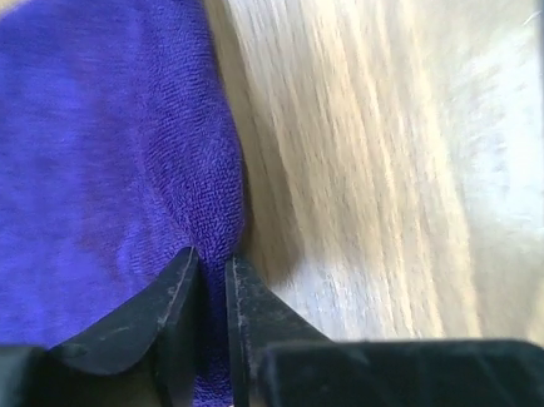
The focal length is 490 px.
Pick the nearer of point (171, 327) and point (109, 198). point (171, 327)
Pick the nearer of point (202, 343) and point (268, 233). point (202, 343)
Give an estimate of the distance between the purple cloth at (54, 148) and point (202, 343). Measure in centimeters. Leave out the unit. 9.6
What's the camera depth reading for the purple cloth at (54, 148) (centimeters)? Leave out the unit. 17.8
